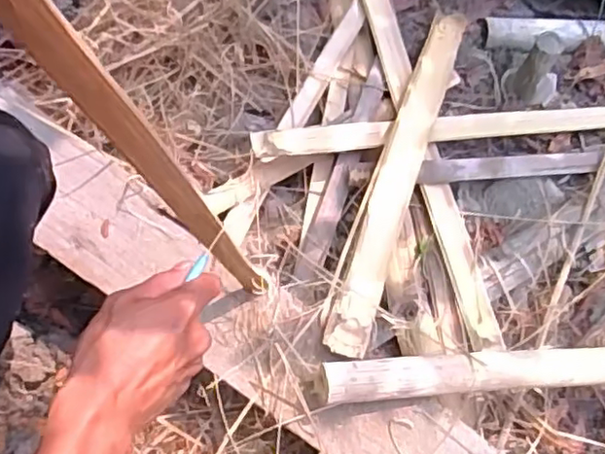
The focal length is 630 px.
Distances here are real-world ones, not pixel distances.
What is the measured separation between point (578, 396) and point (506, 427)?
10.4cm

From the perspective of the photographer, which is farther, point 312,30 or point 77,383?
point 312,30

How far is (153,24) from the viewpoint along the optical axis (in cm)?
78.1

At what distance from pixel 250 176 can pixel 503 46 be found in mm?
427

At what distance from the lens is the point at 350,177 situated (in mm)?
768

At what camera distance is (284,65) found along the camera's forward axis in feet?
2.83

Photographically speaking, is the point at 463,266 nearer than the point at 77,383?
No

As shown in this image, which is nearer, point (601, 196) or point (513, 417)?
point (513, 417)

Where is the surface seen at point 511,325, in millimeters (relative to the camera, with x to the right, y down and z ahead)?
(253, 120, 761)

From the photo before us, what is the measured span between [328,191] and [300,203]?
0.136ft

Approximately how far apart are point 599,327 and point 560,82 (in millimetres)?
357

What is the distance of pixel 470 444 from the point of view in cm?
57.6

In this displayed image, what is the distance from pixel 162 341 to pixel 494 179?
548 mm

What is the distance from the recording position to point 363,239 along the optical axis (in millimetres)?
647

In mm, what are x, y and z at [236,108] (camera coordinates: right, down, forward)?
(-87, -155, 851)

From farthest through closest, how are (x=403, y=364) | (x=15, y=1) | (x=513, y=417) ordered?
(x=513, y=417)
(x=403, y=364)
(x=15, y=1)

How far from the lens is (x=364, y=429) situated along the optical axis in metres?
0.58

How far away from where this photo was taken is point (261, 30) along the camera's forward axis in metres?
0.87

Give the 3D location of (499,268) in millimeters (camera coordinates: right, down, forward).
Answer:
(238, 51, 764)

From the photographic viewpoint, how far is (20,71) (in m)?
0.83

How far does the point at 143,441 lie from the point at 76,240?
0.23 m

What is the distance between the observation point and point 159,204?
62.9 cm

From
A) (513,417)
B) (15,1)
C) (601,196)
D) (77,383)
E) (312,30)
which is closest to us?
(15,1)
